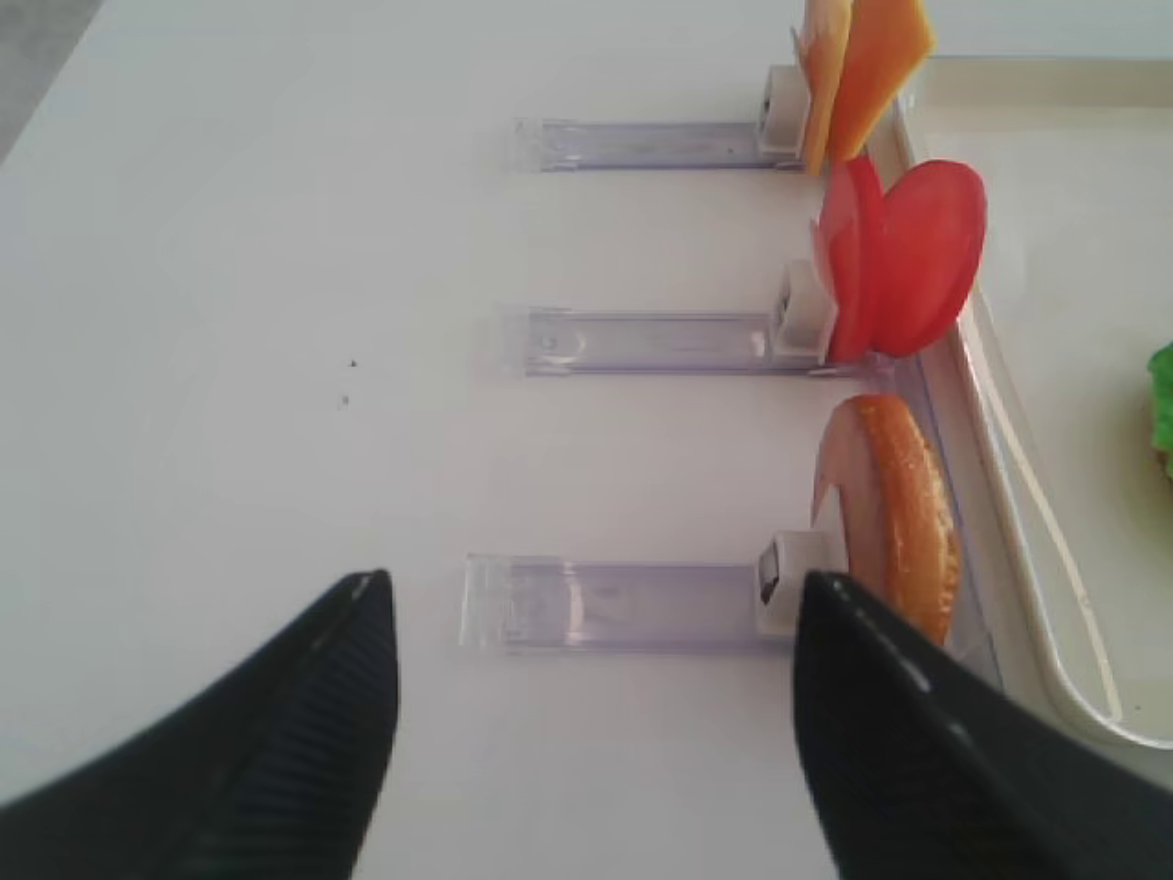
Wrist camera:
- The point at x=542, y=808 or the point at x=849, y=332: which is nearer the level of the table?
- the point at x=542, y=808
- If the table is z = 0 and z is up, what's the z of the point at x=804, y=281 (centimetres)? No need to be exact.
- 4 cm
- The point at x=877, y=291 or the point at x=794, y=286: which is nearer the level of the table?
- the point at x=794, y=286
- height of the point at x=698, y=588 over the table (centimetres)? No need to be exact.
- 0 cm
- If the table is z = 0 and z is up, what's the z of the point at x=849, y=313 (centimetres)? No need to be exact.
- 5 cm
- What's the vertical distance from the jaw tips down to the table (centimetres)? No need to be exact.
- 20 cm
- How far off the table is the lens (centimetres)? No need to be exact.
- 31 cm
